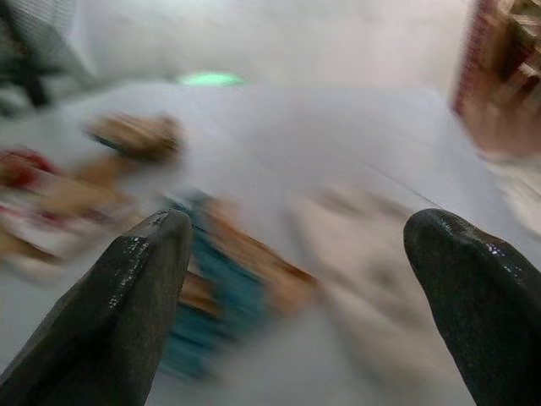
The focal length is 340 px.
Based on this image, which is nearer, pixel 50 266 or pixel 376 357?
pixel 376 357

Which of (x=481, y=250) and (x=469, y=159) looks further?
(x=469, y=159)

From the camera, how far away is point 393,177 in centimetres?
38.5

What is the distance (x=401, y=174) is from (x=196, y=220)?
255mm

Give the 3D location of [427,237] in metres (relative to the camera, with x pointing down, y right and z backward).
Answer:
(0.010, 0.042, -0.091)

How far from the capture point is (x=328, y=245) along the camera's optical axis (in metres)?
0.27

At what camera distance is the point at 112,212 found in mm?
306

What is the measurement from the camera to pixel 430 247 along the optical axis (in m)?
0.09

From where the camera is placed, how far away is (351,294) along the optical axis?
0.23m

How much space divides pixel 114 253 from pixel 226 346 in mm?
137

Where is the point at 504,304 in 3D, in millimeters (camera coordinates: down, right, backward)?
(20, 44, -64)

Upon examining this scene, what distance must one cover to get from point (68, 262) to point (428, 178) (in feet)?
1.17

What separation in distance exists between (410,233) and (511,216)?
0.27 m

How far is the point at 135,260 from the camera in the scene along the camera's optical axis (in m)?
0.07

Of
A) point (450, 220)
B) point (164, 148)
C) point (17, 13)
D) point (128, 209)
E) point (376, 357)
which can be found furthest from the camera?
point (17, 13)

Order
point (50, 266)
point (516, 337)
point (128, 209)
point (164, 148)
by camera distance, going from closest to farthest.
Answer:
point (516, 337), point (50, 266), point (128, 209), point (164, 148)

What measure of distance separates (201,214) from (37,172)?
0.732 feet

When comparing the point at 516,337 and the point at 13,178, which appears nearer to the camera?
the point at 516,337

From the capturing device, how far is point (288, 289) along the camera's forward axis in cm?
21.5

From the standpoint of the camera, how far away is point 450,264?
0.08 m

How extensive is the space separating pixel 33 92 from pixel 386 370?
3.393 feet

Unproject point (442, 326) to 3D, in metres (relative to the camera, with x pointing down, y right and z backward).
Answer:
(0.031, 0.042, -0.084)

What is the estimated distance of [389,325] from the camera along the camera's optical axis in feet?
0.67
